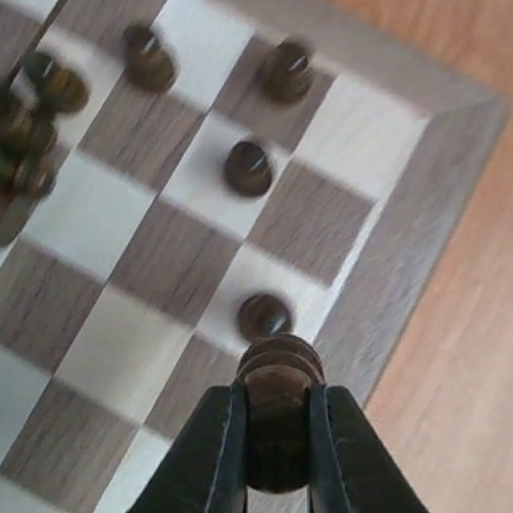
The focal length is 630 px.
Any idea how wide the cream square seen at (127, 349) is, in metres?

0.030 m

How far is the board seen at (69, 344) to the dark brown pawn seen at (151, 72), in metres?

0.083 m

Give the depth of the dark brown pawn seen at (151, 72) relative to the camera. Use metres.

0.184 m

